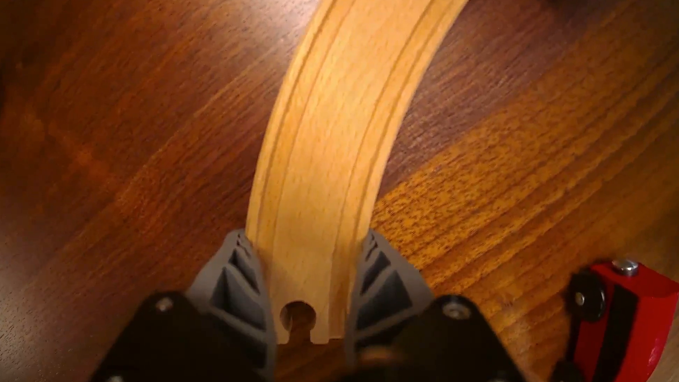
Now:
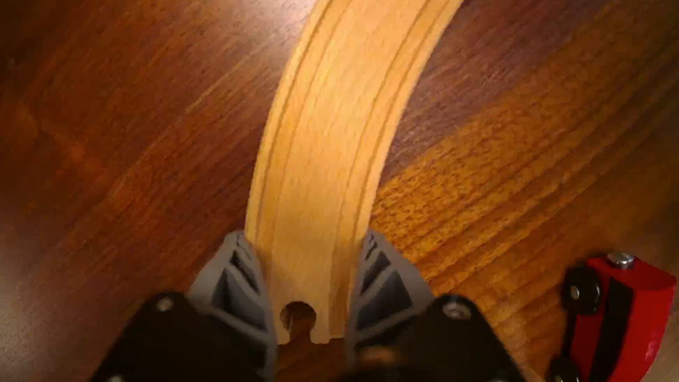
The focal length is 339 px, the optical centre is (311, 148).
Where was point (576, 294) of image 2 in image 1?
[581, 300]
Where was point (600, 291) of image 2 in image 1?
[604, 297]
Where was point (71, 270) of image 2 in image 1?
[77, 273]
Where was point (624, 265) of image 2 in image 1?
[629, 271]
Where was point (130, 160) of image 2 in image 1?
[137, 164]
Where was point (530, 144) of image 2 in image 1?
[537, 151]
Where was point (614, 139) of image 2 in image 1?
[620, 146]
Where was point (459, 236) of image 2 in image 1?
[465, 242]
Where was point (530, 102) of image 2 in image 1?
[537, 109]
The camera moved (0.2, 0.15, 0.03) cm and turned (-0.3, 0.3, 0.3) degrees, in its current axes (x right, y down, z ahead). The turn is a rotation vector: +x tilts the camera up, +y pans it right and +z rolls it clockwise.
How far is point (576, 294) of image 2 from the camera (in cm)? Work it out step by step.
Same point in image 1: (581, 300)
Lens distortion: too large to triangulate
Depth ≈ 11.2 cm
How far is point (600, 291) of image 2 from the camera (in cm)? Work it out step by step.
Same point in image 1: (604, 297)
Lens distortion: too large to triangulate
Depth ≈ 10.5 cm
